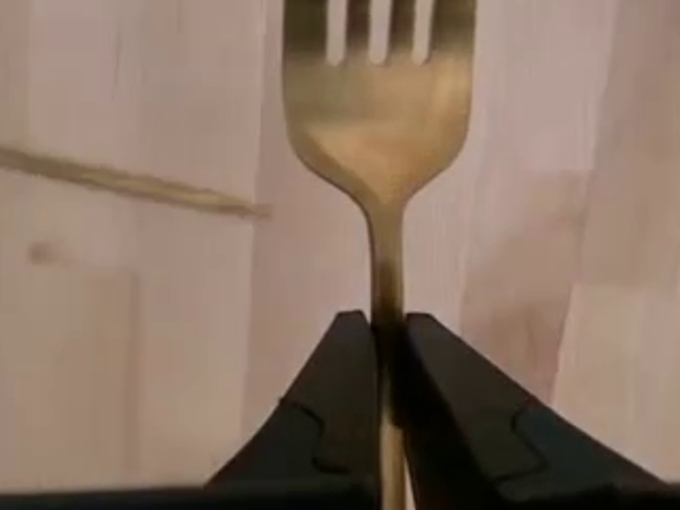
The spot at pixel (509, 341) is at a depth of 0.310 m.
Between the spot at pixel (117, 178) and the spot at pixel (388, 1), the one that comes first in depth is the spot at pixel (388, 1).
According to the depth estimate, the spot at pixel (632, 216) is 0.299 m from the camera.
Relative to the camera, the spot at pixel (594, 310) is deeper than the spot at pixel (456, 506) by 0.238 m.
